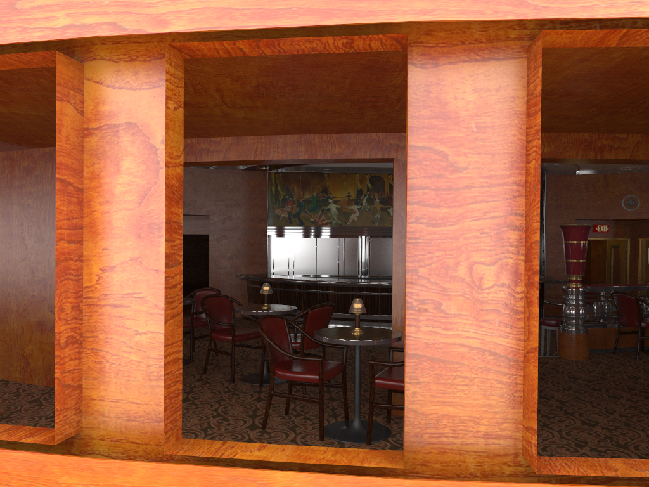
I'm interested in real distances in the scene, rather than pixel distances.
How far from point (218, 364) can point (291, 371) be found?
2528mm

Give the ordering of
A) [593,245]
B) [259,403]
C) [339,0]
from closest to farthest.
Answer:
1. [339,0]
2. [259,403]
3. [593,245]

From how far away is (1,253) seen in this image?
5.56 m

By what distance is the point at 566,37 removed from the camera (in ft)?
6.13

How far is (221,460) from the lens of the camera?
2.11 metres

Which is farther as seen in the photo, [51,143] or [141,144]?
[51,143]

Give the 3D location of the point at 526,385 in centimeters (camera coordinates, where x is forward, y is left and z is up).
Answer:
(194, -70, -46)

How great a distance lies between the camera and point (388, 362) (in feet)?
12.3

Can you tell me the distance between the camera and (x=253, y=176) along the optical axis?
1361cm

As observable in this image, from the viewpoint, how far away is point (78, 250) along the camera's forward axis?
2174 mm

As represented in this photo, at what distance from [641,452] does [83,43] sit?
4018 mm

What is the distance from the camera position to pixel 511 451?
199cm

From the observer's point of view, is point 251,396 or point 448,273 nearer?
point 448,273

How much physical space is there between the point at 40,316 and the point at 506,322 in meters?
4.74

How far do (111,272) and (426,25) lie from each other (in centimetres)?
150

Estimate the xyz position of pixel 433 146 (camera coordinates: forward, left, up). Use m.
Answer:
(2.00, -0.39, 0.37)

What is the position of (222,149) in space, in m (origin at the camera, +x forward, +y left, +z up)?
(4.70, 0.85, 0.85)

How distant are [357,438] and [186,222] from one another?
1080cm

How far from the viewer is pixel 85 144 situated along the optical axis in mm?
2198

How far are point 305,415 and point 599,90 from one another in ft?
10.1

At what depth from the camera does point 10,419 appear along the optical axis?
4.31 meters

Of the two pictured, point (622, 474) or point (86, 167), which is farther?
point (86, 167)

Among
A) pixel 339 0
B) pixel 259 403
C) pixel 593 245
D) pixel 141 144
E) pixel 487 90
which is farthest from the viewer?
pixel 593 245
